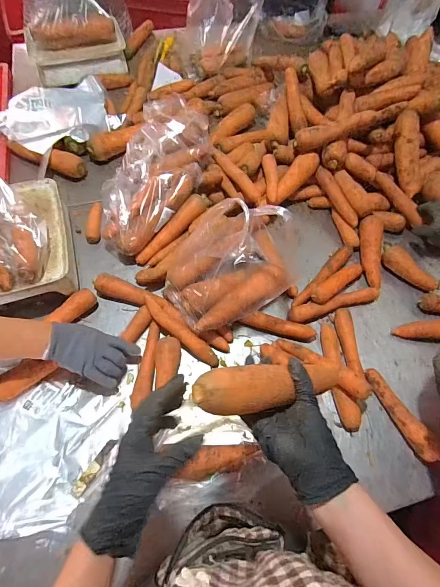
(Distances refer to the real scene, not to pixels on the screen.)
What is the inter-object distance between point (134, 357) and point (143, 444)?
31.5 centimetres

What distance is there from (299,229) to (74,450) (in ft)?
2.20

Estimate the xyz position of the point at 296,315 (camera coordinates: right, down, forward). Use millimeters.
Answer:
(157, 45, 699)

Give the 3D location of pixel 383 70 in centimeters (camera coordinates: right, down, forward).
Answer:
(41.5, -56.6, 86.9)

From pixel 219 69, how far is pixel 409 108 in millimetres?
598

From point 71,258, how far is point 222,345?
377 mm

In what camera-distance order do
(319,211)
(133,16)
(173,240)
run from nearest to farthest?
(173,240) → (319,211) → (133,16)

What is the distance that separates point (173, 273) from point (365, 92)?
689 millimetres

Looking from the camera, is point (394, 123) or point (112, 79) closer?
point (394, 123)

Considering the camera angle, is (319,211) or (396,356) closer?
(396,356)

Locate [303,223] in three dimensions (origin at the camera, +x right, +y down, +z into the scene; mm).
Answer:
(210, -175, 859)

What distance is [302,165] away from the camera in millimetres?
814

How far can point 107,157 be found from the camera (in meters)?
0.89

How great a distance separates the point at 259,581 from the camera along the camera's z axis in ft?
0.92

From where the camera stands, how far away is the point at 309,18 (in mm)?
1179

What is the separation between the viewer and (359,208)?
798 millimetres

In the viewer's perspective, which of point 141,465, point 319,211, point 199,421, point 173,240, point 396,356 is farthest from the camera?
point 319,211

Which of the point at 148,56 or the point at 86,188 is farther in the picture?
the point at 148,56

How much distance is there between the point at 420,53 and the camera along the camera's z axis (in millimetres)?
893

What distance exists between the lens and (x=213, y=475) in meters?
0.54

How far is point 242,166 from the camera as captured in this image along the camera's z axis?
0.82 metres

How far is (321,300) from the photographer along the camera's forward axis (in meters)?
0.70

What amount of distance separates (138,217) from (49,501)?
21.17 inches
